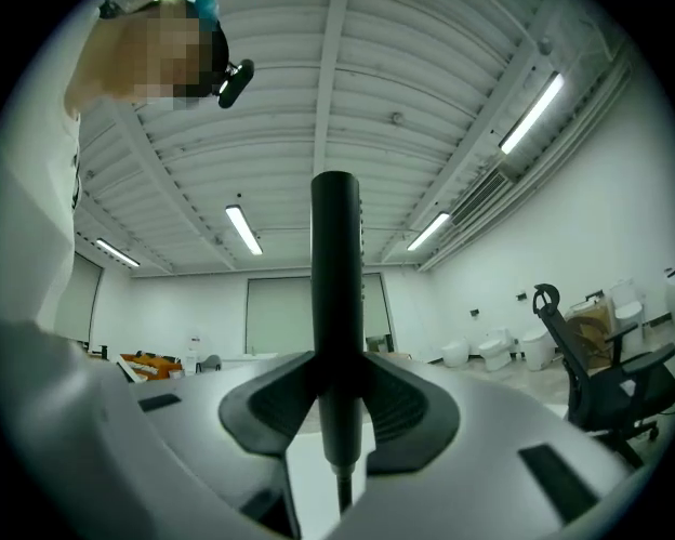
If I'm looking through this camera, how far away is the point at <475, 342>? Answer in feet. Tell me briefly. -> 9.2 ft from the camera.
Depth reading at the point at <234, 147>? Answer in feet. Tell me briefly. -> Roughly 4.5 ft.
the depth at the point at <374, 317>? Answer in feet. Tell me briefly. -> I'd estimate 12.9 ft.
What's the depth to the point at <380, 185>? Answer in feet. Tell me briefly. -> The camera is 7.1 ft from the point at <380, 185>.
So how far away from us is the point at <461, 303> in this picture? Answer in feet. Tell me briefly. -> About 10.8 ft from the camera.
